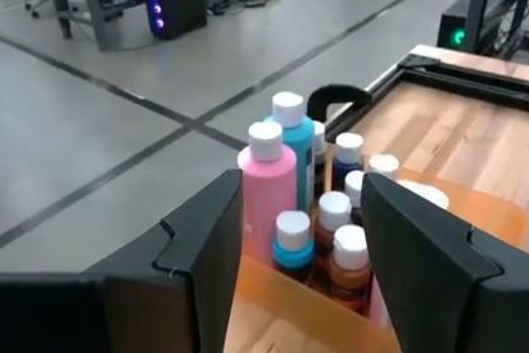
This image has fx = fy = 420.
Operator: Along the line the hand is pointing, how far ahead of the fingertips does the teal bottle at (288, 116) lie, in mm? Roughly is fine. Say it as you would aloud.
Robot: two hundred forty-eight millimetres
